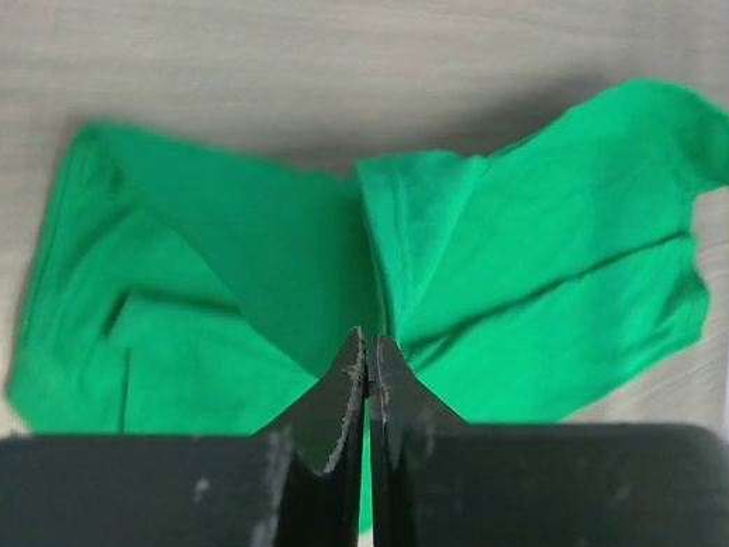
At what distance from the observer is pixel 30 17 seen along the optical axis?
0.782 ft

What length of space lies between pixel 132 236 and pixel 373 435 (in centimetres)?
22.4

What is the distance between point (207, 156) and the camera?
28.2 cm

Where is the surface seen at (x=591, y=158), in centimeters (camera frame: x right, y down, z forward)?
(19.4, -9.8, 46.2)

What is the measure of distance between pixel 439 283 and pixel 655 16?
335mm

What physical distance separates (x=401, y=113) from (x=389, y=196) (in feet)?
0.30

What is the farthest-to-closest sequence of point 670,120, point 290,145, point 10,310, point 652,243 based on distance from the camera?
point 652,243
point 670,120
point 290,145
point 10,310

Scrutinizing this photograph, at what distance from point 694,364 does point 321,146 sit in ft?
1.78

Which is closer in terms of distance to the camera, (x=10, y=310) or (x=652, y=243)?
(x=10, y=310)

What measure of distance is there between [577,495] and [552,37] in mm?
451

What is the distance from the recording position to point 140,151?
264mm

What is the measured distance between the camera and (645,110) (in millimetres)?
469

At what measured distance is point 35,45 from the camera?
0.789ft

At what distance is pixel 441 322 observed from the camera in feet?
1.28

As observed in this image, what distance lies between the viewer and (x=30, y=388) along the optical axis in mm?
256

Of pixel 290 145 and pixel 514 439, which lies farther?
pixel 290 145

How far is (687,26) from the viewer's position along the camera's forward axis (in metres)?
0.52

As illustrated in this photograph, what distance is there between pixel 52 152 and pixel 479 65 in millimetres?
271

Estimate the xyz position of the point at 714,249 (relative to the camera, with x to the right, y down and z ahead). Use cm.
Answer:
(40.2, -2.8, 61.7)

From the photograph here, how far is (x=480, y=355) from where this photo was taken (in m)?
0.42

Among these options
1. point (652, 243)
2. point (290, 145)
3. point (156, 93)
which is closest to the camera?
point (156, 93)

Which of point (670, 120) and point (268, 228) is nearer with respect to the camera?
point (268, 228)

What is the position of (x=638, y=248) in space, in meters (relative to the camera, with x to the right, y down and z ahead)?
(0.265, -0.024, 0.523)
